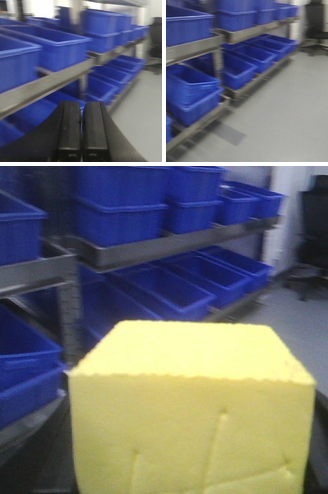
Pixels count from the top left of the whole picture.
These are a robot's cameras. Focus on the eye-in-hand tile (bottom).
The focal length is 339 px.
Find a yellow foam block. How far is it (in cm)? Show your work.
Location: (191, 371)
Edges: (70, 407), (313, 407)
Apparent size = 313 - 70 = 243 px
Real size ≈ 5.7 cm
Depth = focal length × real size / apparent size = 339 × 5.7 / 243 = 8.0 cm
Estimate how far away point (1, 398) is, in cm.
104.7
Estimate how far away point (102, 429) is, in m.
0.079
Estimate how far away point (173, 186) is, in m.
1.501
